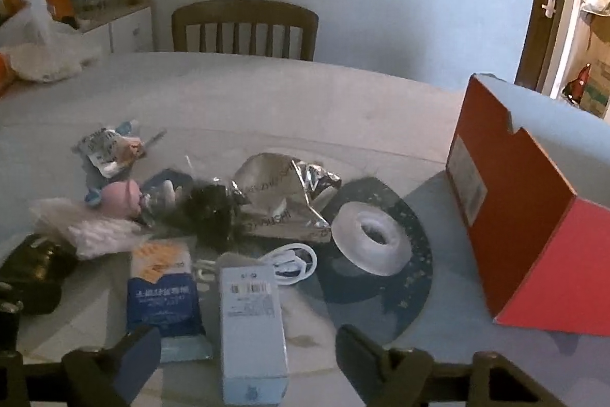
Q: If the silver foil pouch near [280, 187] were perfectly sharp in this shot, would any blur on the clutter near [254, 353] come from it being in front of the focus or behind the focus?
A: in front of the focus
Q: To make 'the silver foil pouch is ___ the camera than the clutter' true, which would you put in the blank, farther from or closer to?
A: farther from
